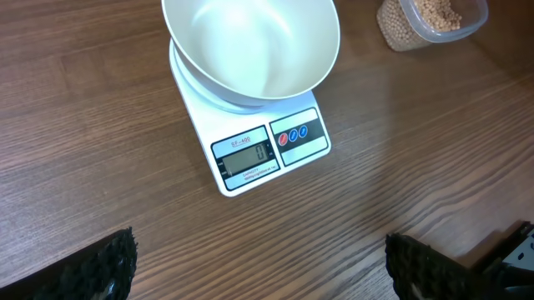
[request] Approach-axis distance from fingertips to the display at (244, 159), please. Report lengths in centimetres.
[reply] 19.4 centimetres
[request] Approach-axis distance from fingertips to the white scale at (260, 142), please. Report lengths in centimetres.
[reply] 21.1 centimetres
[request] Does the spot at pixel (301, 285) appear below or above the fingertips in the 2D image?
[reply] below
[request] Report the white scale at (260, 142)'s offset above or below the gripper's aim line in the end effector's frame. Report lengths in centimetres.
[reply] down by 5.5 centimetres
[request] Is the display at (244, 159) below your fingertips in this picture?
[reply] no
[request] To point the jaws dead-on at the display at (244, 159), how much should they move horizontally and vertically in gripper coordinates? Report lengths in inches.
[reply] left by 1.0 inches, then down by 2.7 inches
